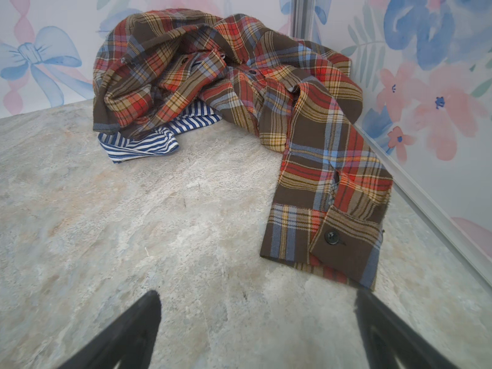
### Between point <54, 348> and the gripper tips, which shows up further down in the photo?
point <54, 348>

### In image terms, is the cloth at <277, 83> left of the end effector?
no

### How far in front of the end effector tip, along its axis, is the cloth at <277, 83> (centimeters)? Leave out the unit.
27.4

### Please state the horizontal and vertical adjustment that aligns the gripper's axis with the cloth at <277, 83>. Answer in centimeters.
2.7 right / 7.2 up

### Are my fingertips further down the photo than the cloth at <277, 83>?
yes

